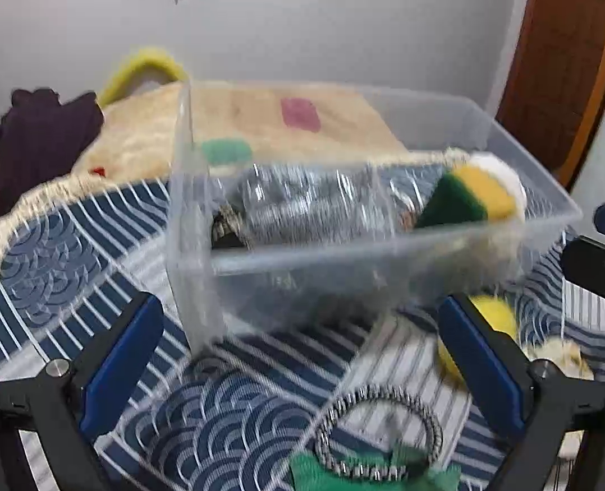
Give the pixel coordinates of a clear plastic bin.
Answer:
[356,252]

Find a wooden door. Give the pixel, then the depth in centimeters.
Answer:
(569, 33), 127.4 centimeters

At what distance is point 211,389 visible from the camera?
0.158 m

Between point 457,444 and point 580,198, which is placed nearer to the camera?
point 457,444

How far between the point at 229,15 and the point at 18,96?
992 mm

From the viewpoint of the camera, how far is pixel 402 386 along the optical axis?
0.569 ft

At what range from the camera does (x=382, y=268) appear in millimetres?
155

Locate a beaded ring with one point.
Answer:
[379, 431]

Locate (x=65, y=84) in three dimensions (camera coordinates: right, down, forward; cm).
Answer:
(-103.7, -66.0, 111.3)

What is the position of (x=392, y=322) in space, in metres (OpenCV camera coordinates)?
(0.053, 0.047, 0.198)

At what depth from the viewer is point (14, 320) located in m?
0.150

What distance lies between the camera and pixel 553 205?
20.4 centimetres

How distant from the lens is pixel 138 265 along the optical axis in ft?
0.649

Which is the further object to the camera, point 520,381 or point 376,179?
point 376,179

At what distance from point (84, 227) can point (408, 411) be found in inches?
9.20

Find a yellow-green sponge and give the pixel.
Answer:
(468, 196)

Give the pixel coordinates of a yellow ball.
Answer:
(496, 319)

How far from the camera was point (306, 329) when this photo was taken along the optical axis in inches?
7.35

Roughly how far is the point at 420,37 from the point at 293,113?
69.85 inches

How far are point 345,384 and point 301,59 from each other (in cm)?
158.5

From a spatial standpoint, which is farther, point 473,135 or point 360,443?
point 473,135

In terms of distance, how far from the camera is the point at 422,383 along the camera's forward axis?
0.176 meters
